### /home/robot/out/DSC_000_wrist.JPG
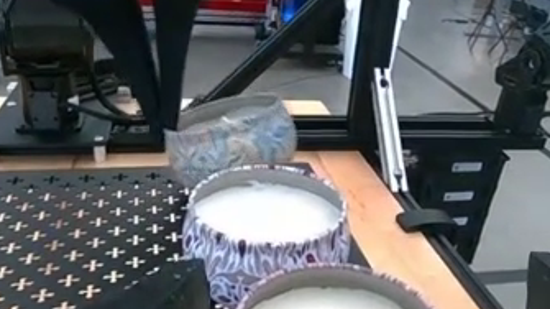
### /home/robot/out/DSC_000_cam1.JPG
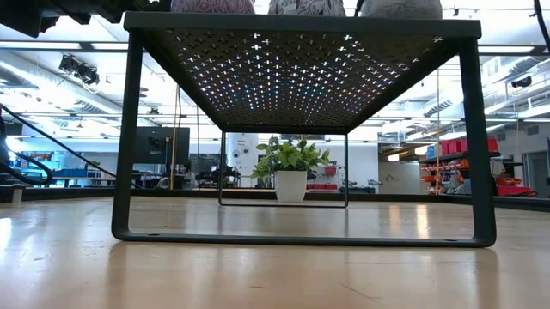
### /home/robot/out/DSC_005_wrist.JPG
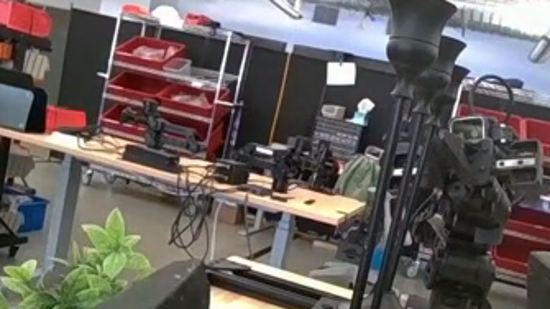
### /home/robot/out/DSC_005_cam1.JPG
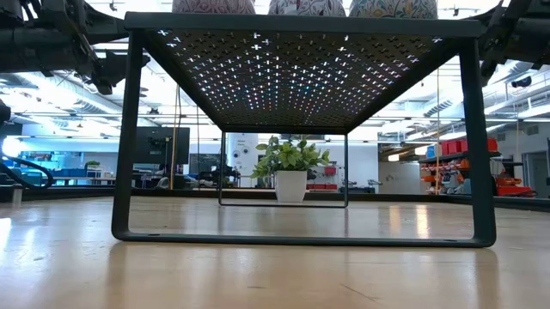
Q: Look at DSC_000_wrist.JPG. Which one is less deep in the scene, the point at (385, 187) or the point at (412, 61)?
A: point at (385, 187)
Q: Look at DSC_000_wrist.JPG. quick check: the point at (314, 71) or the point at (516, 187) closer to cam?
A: point at (516, 187)
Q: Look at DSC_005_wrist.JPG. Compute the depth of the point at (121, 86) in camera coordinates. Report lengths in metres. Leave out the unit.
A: 5.13
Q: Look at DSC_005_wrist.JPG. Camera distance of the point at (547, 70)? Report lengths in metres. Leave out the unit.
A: 4.51
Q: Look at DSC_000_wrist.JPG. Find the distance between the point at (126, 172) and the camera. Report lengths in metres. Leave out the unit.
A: 0.57
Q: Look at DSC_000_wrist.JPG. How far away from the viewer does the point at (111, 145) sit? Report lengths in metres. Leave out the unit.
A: 0.61
